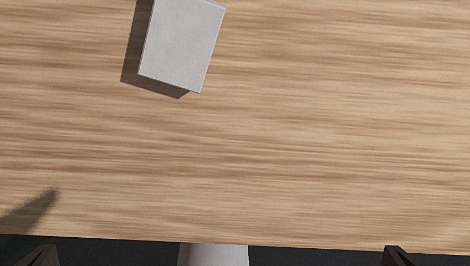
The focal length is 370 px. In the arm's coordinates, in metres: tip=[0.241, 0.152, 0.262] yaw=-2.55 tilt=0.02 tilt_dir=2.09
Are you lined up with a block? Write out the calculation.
Block: pixel (180, 41)
Going straight down, the gripper lands at: (225, 52)
Offset right in the image ≈ -0.032 m
Offset up in the image ≈ 0.013 m
Image right, in the arm's axes = (cos(yaw), sin(yaw)) = (cos(-2.55), sin(-2.55)) = (-0.830, -0.558)
Image up, in the arm's axes = (-sin(yaw), cos(yaw)) = (0.558, -0.830)
Move = offset right × image right + offset up × image up = -0.032 × (-0.830, -0.558) + 0.013 × (0.558, -0.830) = (0.034, 0.007) m
Goal = tip + move = (0.241, 0.152) + (0.034, 0.007) = (0.275, 0.159) m
Length of the move = √(0.034² + 0.007²) = 0.035 m
Lined up (within 0.02 m)? 0.035 ≥ 0.02, so no
